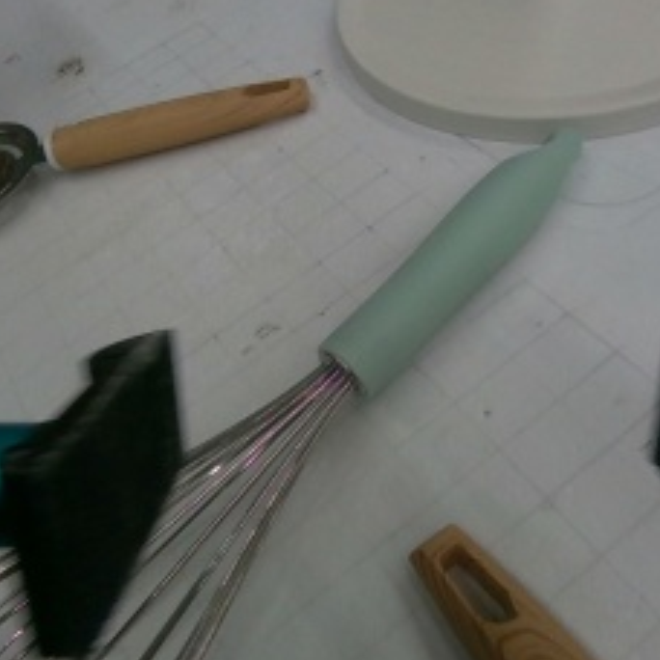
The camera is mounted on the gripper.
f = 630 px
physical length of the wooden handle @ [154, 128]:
11.9 cm
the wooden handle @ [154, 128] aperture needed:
2.0 cm
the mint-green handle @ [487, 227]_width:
2.3 cm
